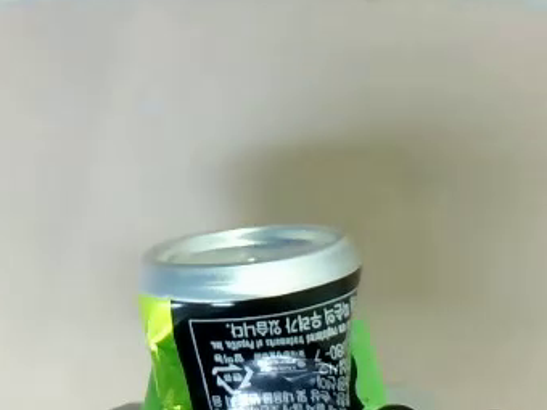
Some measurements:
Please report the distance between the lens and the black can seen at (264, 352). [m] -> 0.110 m.
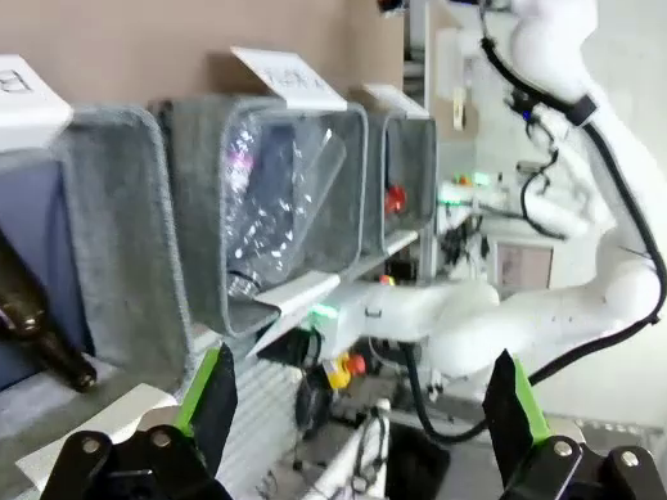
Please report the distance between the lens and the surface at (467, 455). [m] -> 3.035 m.
